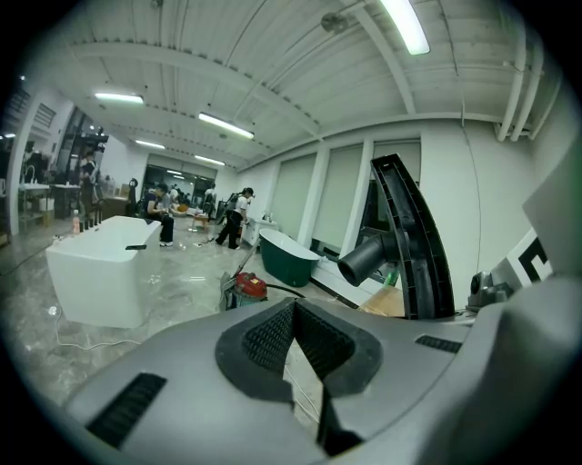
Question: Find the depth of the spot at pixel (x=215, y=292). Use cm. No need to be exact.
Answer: roughly 140 centimeters

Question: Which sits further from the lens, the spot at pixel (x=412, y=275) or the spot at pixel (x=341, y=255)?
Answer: the spot at pixel (x=341, y=255)

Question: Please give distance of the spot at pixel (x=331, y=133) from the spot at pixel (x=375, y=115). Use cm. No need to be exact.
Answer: roughly 85 centimeters

